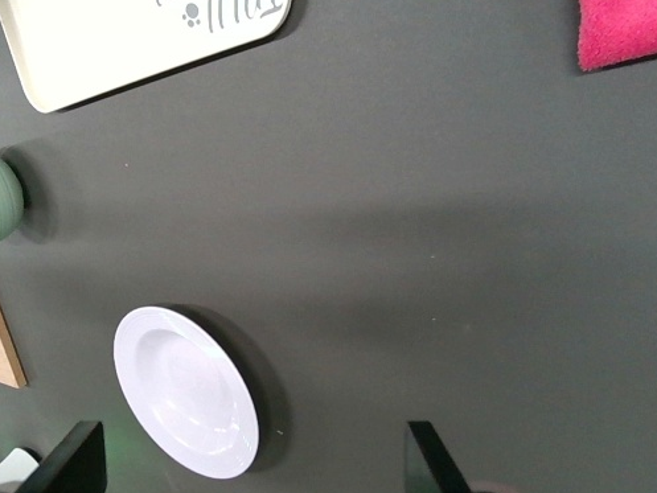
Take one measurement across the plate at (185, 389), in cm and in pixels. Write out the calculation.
True size ≈ 21.9 cm
Edge pixels: (132, 311), (240, 474)
Size in the image = √((240 − 132)² + (474 − 311)²) = 196 px
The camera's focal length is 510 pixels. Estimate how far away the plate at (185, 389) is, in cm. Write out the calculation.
Depth = focal length × true size / size in the image = 510 × 21.9 / 196 = 57.0 cm
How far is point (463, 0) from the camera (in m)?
0.32
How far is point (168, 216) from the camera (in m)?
0.54
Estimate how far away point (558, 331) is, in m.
0.36
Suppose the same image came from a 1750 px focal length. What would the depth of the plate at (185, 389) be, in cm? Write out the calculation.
Depth = focal length × true size / size in the image = 1750 × 21.9 / 196 = 195.5 cm
